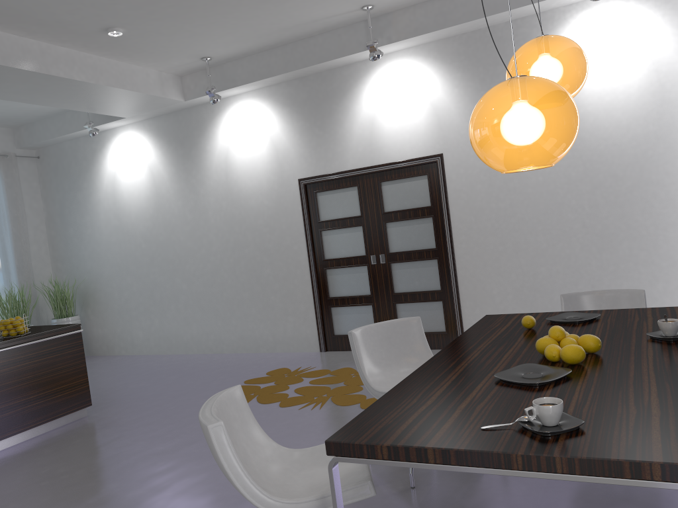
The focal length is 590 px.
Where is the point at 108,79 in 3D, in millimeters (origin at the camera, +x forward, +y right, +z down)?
(6149, -2417, -1827)

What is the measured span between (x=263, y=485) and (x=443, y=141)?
4581 millimetres

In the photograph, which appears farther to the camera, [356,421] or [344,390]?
[344,390]

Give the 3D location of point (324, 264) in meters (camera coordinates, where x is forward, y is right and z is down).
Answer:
(6.86, -0.17, 0.12)

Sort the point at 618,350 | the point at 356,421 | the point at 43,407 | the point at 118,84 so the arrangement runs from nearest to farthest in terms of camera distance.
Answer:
the point at 356,421 < the point at 618,350 < the point at 43,407 < the point at 118,84

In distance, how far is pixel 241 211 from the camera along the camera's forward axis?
7303mm

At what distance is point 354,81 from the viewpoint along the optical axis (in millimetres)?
6443

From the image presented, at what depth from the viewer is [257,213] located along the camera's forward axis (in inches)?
283

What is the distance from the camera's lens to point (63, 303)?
27.2 feet

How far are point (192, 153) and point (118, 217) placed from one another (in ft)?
5.33

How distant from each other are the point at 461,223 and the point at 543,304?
113cm

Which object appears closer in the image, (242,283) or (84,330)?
(242,283)

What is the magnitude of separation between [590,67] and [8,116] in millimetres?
7293

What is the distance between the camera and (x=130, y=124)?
802 cm

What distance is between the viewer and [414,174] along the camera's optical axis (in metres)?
6.24

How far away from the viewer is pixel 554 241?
5647 mm

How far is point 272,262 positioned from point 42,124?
13.5 feet

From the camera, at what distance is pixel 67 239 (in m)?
8.82

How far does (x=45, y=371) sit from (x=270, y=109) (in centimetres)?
376

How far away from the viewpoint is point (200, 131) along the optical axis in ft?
24.5

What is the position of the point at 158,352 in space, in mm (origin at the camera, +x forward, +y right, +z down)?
(8169, -2510, 1377)

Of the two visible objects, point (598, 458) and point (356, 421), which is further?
point (356, 421)

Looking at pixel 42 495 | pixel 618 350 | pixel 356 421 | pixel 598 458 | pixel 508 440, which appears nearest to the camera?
pixel 598 458
